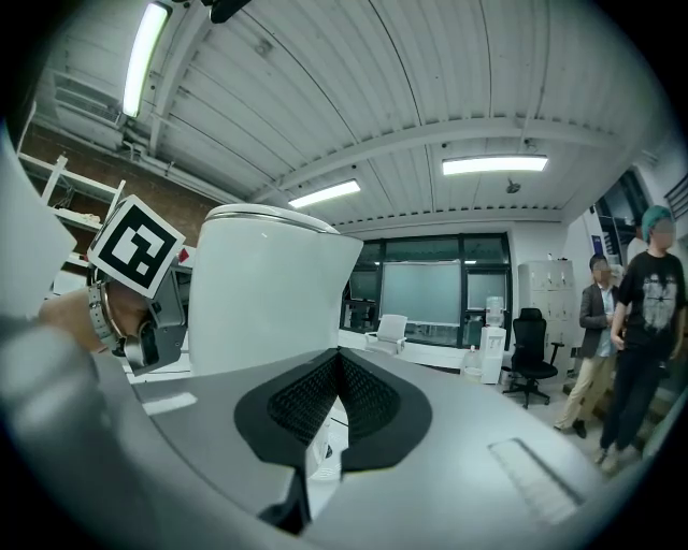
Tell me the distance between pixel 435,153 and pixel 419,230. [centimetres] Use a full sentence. The straight-line distance between pixel 435,153 and pixel 419,230 is 169.5 centimetres.
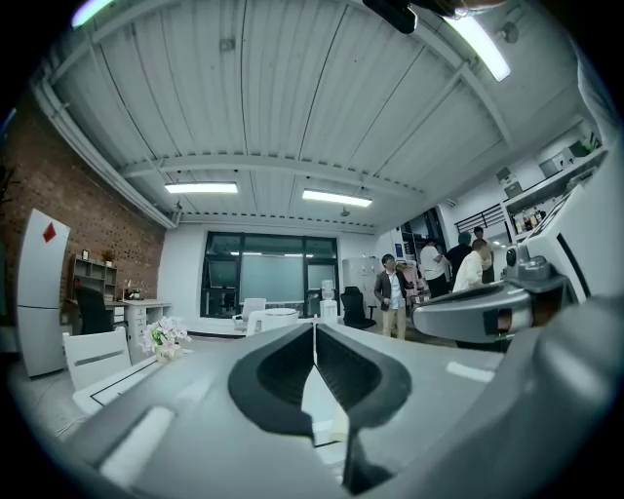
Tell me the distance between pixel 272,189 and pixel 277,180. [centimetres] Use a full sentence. The straight-line distance between pixel 272,189 and pixel 277,180 is 26.4 centimetres.
